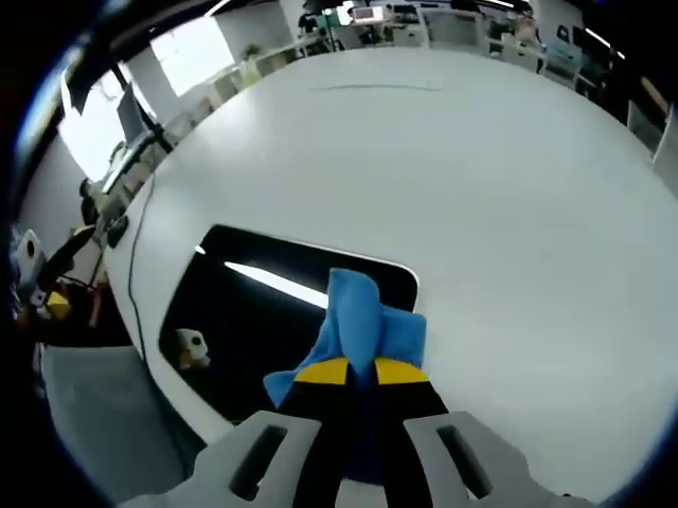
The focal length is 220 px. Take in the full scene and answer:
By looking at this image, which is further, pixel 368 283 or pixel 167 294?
pixel 167 294

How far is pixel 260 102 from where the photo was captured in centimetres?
44.9

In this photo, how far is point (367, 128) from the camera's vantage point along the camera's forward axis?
25.6 centimetres

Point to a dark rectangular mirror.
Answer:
(249,318)

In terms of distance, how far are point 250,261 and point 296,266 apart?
4.7 cm

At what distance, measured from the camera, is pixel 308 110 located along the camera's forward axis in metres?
0.328

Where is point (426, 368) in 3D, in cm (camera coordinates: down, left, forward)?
(6.8, -4.7, 12.0)

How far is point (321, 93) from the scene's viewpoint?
369 millimetres

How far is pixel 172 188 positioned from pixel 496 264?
0.520 m

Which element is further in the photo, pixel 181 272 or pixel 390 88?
pixel 390 88

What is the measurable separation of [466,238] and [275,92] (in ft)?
2.010

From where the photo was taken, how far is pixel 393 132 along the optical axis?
0.240m

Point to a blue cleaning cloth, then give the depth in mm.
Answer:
(362, 313), 112 mm

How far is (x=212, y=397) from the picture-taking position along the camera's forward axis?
5.09 inches

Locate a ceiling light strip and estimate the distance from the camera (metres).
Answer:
(279,285), 0.165 metres

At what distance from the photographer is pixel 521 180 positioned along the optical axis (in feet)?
0.565

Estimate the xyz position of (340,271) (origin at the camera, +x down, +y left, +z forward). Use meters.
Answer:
(0.007, 0.006, 0.130)

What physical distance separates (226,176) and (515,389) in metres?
0.397

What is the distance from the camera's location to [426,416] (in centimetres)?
5.8

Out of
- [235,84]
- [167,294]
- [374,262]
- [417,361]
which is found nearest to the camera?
[417,361]
